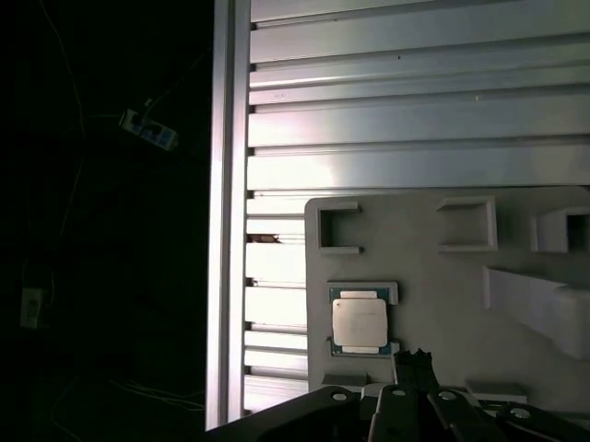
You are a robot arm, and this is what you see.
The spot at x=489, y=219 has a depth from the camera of 25 centimetres.
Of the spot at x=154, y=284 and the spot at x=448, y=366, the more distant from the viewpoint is the spot at x=154, y=284.
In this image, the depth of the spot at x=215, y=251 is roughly 33 centimetres.
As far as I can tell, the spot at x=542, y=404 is 27 centimetres from the camera.
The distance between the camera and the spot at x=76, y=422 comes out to 131 centimetres.
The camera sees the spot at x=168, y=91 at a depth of 127 centimetres.
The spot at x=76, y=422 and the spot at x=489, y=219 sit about 157 centimetres from each other.
